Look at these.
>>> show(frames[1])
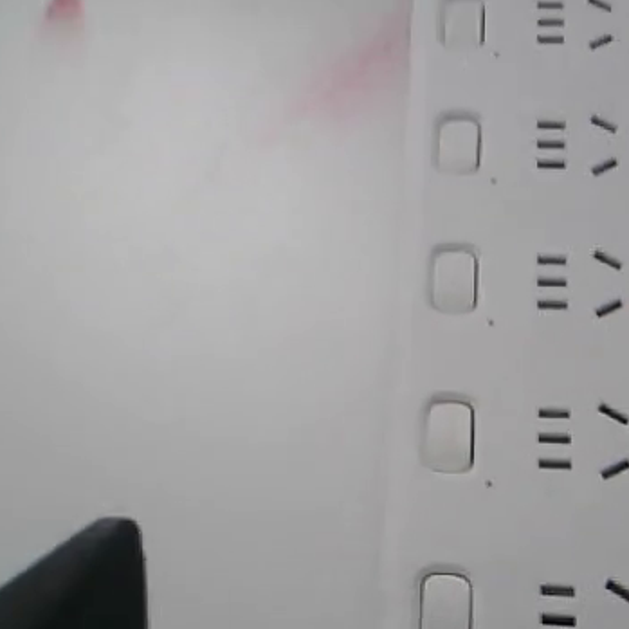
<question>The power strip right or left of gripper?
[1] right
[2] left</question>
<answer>1</answer>
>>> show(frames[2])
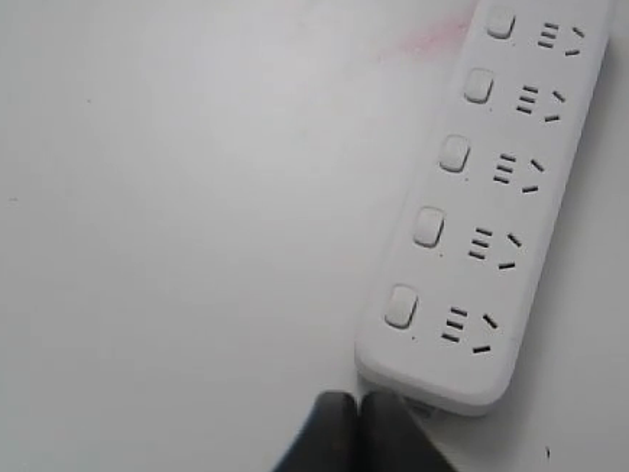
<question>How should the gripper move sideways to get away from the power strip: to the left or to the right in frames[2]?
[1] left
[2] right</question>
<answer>1</answer>
